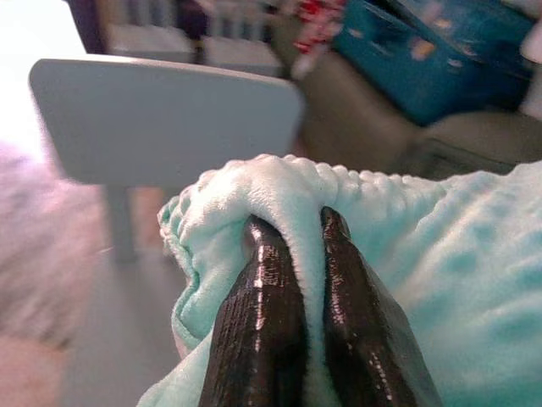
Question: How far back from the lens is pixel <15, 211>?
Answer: Roughly 1047 mm from the viewpoint.

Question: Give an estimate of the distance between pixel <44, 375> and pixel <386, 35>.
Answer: 1246 mm or so.

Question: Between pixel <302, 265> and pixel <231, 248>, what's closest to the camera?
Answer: Closer: pixel <302, 265>

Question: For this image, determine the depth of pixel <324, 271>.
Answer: The camera is 69 mm from pixel <324, 271>.

